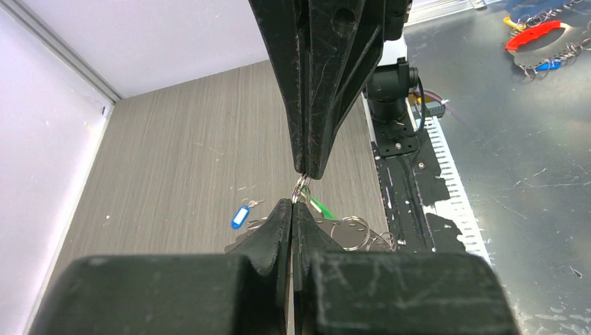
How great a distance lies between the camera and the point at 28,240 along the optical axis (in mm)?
640

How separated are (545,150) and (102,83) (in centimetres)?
107.0

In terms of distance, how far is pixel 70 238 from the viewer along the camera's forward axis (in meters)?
0.68

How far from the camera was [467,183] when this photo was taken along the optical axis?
48.8cm

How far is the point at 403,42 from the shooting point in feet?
1.46

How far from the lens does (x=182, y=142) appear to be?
2.409 ft

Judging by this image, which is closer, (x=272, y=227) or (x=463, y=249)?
(x=272, y=227)

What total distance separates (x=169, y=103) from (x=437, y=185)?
702 mm

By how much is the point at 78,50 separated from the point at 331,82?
0.94 m

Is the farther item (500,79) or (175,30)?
(175,30)

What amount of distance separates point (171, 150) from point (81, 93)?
35.3 centimetres

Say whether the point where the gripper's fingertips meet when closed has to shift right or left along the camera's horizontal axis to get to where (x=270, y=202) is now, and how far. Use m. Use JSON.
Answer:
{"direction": "left", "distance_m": 0.044}

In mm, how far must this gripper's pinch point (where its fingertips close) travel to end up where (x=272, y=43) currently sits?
74

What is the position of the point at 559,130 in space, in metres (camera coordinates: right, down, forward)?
(0.434, -0.064, 0.488)

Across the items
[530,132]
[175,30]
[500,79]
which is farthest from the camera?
[175,30]

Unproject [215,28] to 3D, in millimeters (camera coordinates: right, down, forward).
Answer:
(-201, -356, 756)

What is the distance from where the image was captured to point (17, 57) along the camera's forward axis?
26.80 inches

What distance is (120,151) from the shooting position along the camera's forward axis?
0.78 m

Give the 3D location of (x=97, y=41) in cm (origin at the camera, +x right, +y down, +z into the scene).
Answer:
(-51.2, -33.2, 77.3)

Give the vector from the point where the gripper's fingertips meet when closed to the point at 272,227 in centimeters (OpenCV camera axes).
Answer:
(-0.5, 0.2, -4.5)

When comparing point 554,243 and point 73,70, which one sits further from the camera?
point 73,70

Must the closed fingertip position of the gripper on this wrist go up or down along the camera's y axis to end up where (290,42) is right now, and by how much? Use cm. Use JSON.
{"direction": "up", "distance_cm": 6.7}

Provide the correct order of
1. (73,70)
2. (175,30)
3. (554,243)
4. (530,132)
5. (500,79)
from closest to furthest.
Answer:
(554,243) < (530,132) < (500,79) < (175,30) < (73,70)

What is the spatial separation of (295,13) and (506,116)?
1.842 feet

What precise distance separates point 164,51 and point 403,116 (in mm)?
643

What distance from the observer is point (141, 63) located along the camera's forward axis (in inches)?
32.90

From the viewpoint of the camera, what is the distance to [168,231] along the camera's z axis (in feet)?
2.00
